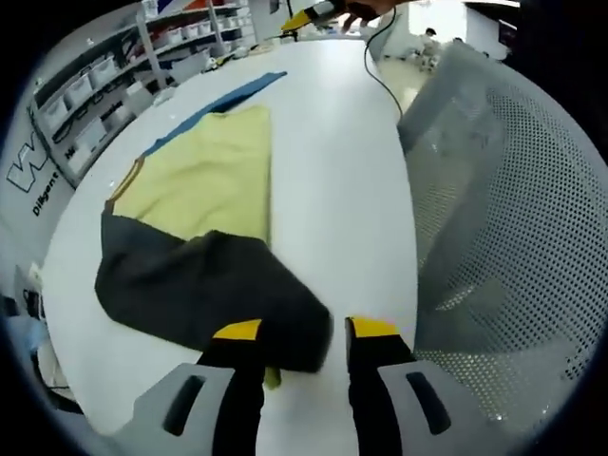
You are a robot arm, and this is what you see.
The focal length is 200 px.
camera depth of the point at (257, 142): 0.246m
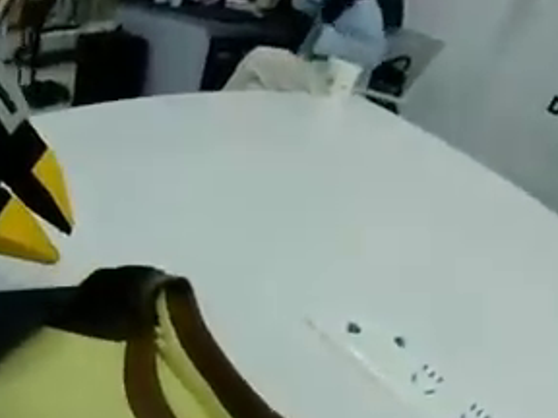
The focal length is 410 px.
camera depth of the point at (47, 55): 3.476m
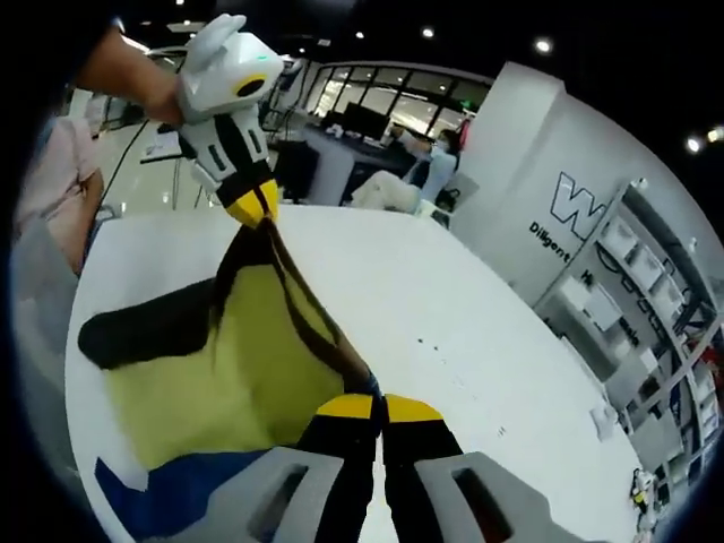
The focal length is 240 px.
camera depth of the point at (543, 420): 0.357m
